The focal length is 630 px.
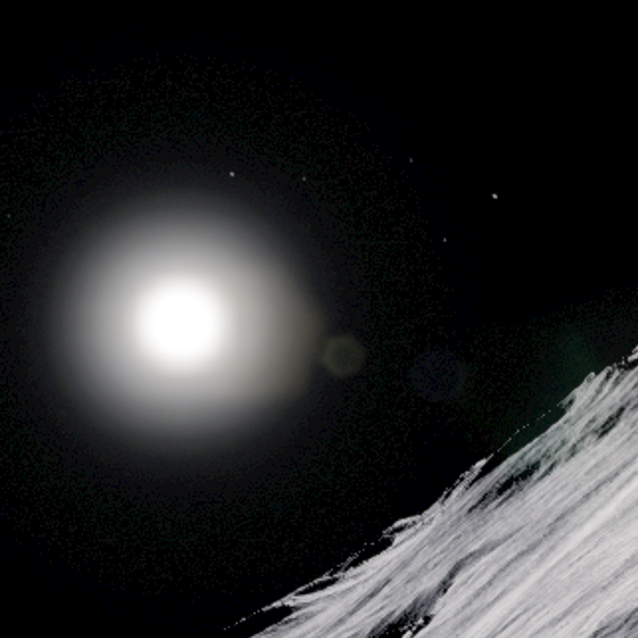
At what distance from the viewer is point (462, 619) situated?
205 feet

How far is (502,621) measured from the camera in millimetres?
31597

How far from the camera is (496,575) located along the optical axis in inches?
2959

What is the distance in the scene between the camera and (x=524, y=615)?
2735 cm

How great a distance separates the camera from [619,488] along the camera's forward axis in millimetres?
68185

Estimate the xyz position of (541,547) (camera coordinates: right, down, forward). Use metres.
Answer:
(26.42, 27.09, 70.10)

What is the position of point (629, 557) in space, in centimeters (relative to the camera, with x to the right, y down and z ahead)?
(1203, 928, 2266)

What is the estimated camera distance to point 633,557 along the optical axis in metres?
22.2

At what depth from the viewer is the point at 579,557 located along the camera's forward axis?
101 ft

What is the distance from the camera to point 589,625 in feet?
58.3

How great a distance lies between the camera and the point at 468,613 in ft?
208
